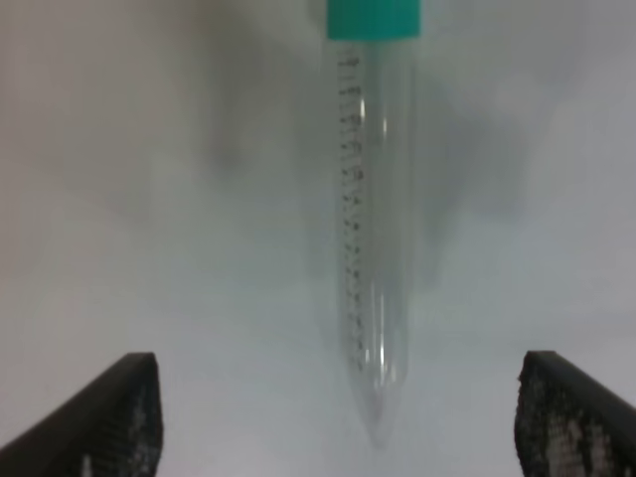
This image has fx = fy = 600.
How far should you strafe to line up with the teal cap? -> 7 mm right
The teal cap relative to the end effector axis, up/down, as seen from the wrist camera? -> 66 mm up
